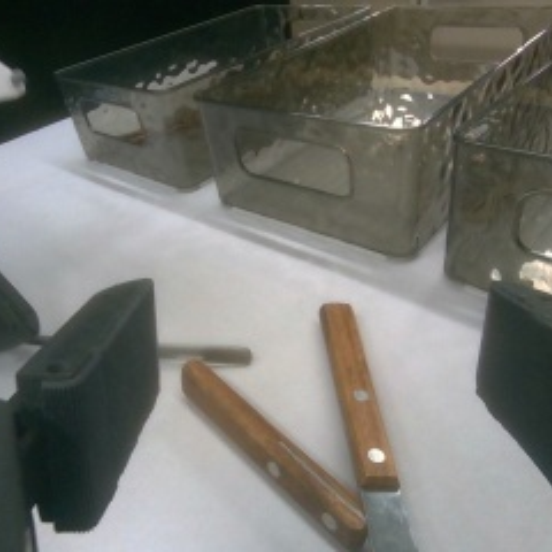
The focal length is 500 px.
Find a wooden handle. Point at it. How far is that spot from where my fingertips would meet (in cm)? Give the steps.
Where the fingertips would meet: at (312, 305), depth ≈ 11.2 cm
Wooden handle: at (330, 502), depth ≈ 16.0 cm
Ahead = object depth - fingertip depth = 16.0 - 11.2 = 4.8 cm
Right of the fingertips ≈ 0.9 cm
Down from the fingertips ≈ 6.6 cm
Distance = √(ahead² + right² + down²) = √(4.8² + 0.9² + 6.6²) = 8.2 cm
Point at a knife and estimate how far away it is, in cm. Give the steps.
Location: (376, 477)
Edge pixels: (348, 433), (384, 424)
Size in the image = √((384 - 348)² + (433 - 424)²) = 37 px
Physical size ≈ 1.3 cm
Distance = focal length × physical size / size in the image = 500 × 1.3 / 37 = 17.6 cm
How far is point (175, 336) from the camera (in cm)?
25.3
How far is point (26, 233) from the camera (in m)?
0.361
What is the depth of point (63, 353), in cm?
7.0
